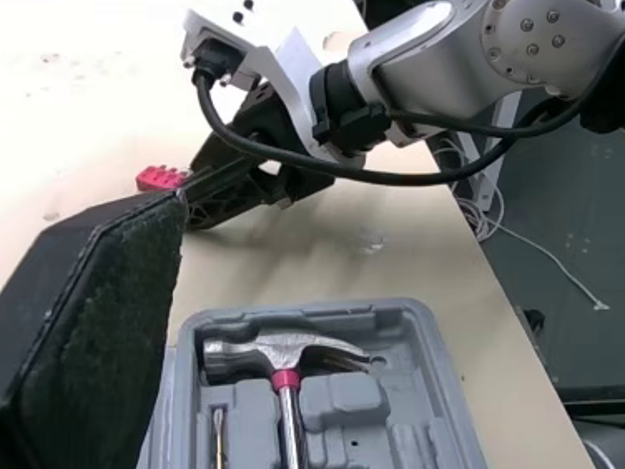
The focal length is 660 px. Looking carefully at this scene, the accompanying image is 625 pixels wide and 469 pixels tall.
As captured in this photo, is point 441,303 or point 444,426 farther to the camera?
point 441,303

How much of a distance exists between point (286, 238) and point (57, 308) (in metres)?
0.343

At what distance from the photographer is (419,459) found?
0.850 feet

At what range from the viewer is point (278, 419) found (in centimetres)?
27.5

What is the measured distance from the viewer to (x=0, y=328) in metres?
0.064

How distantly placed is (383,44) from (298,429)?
19.0 cm

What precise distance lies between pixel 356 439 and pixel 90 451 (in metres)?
0.219

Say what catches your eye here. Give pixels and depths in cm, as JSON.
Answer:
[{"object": "hammer", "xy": [290, 439], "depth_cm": 26.6}]

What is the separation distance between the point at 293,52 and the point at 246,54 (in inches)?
0.95

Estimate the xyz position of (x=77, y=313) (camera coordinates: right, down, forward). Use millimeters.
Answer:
(-23, 8, 66)

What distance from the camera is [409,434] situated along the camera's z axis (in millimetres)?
269

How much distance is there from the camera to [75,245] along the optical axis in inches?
2.91

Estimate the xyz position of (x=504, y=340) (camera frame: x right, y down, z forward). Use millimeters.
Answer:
(102, 56, 335)

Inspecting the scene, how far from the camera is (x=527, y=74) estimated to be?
31.4cm

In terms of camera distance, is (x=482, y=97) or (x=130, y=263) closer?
(x=130, y=263)

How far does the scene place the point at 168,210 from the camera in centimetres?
9.7

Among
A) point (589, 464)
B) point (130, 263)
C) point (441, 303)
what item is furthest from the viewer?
point (441, 303)

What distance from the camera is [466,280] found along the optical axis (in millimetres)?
375
